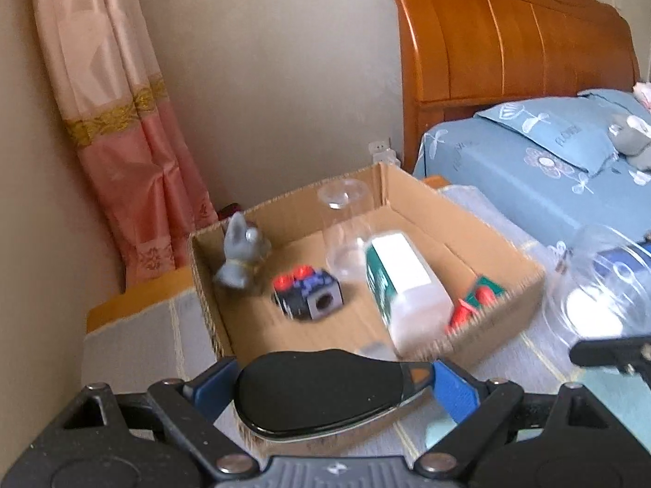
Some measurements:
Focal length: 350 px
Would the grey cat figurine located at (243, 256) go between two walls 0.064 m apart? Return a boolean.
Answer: True
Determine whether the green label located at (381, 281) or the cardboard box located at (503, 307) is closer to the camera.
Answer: cardboard box
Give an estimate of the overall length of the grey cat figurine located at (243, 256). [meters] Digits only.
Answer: 0.062
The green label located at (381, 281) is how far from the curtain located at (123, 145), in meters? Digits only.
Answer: 0.577
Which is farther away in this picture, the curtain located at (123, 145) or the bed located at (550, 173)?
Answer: bed
